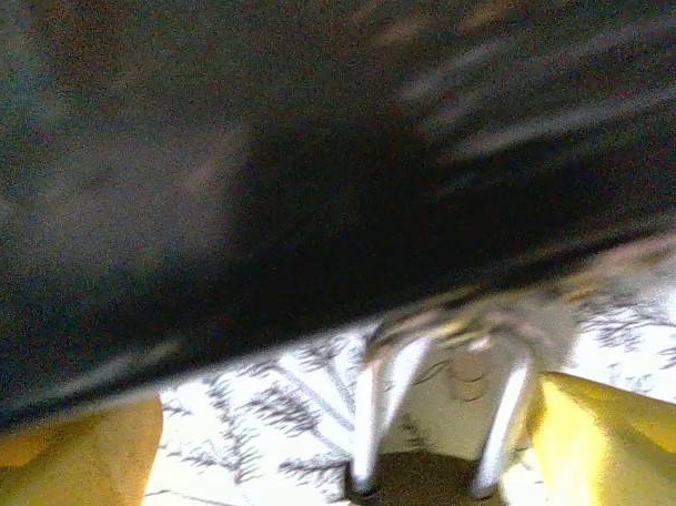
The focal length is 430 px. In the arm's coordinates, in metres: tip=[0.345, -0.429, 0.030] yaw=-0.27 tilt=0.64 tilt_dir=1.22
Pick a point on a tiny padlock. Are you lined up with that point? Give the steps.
Tiny padlock: pixel (420, 481)
Where the gripper would land if lowered straight down: (340, 391)
Gap right in the picture ≈ 0.017 m
Gap up in the picture ≈ -0.019 m
Picture right, in the arm's axes = (cos(yaw), sin(yaw)) = (cos(-0.27), sin(-0.27)) = (0.964, -0.267)
Picture up, in the arm's axes = (-sin(yaw), cos(yaw)) = (0.267, 0.964)
Move = gap right · picture right + gap up · picture up = 0.017 · (0.964, -0.267) + (-0.019) · (0.267, 0.964) = (0.011, -0.023) m
New position = tip + move = (0.345, -0.429) + (0.011, -0.023) = (0.356, -0.452) m
Length of the move = √(0.011² + (-0.023)²) = 0.025 m
Lined up (within 0.02 m)? 0.025 ≥ 0.02, so no
